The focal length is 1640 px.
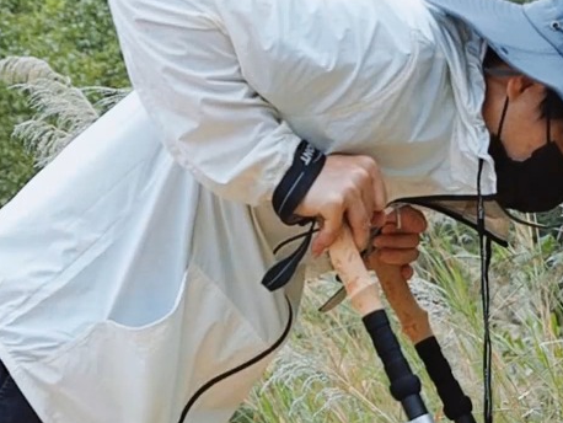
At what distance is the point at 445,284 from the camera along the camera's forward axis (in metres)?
4.96

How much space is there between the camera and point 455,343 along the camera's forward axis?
4.50 metres

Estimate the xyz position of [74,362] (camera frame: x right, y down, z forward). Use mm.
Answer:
(-334, 243, 2646)

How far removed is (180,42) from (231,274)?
1.33 ft

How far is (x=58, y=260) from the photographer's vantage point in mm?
2700

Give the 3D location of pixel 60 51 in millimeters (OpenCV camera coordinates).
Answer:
(-1329, -966, 9903)

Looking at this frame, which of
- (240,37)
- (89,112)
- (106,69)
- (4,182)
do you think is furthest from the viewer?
(106,69)

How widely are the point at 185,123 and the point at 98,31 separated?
9029mm

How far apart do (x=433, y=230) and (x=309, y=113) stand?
2764mm

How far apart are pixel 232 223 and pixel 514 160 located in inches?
19.2

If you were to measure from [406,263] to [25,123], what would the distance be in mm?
2717

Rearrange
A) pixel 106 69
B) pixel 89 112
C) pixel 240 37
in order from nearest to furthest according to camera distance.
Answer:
pixel 240 37 → pixel 89 112 → pixel 106 69

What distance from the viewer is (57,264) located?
270 centimetres

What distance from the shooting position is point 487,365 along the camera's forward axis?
9.54 ft

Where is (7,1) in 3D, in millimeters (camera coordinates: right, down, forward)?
(-2126, -1629, 12784)

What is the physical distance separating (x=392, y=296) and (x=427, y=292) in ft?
5.05

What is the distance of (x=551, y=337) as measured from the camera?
4.43 meters

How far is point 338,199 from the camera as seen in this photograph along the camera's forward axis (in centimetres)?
253

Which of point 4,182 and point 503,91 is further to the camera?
point 4,182

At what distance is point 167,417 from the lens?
2.72 m

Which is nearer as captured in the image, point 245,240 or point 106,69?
point 245,240

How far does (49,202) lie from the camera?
108 inches

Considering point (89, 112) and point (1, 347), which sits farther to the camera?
point (89, 112)
